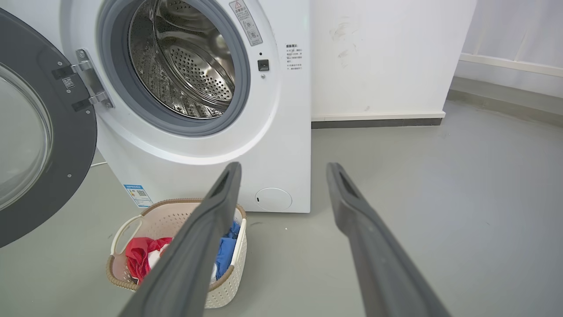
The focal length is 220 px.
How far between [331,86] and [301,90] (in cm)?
63.1

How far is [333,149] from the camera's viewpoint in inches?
39.60

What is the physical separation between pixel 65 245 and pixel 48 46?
2.116 feet

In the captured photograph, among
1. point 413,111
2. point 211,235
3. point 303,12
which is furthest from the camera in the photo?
point 413,111

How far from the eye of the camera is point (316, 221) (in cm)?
69.9

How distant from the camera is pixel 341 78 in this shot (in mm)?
995

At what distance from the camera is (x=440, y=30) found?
2.808 feet

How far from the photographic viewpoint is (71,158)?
18.77 inches

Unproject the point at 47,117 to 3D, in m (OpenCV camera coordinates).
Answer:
(-0.470, -0.078, 0.422)

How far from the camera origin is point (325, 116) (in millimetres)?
1103

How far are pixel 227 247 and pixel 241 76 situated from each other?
38.9 centimetres

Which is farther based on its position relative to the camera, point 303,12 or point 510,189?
point 510,189

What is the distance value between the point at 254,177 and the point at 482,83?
1.623 meters

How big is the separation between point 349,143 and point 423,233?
0.499 meters

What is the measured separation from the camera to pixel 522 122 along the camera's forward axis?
1046 mm

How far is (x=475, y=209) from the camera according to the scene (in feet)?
2.222

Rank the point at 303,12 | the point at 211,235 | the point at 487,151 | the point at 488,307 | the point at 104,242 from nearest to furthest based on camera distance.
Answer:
the point at 211,235 < the point at 303,12 < the point at 488,307 < the point at 104,242 < the point at 487,151

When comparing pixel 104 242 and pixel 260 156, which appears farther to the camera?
pixel 104 242

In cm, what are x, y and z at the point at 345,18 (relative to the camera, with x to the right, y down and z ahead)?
(26.7, -55.2, 86.1)

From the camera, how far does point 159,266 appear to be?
62mm

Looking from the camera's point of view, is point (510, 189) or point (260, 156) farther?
point (510, 189)

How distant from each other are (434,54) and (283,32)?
86.2 centimetres

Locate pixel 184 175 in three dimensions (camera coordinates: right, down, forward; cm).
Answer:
(-28.0, 5.6, 63.8)
